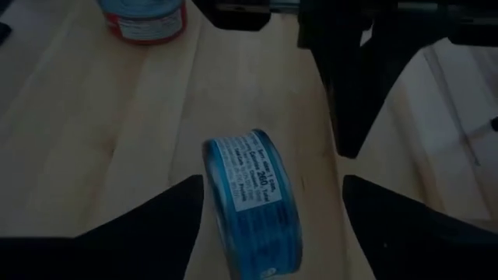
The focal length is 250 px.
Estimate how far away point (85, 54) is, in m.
0.242
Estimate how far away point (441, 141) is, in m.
0.246
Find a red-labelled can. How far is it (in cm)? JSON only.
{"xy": [148, 22], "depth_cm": 23.7}
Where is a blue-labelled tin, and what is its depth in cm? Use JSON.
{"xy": [258, 218], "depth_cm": 10.8}
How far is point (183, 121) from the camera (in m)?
0.219
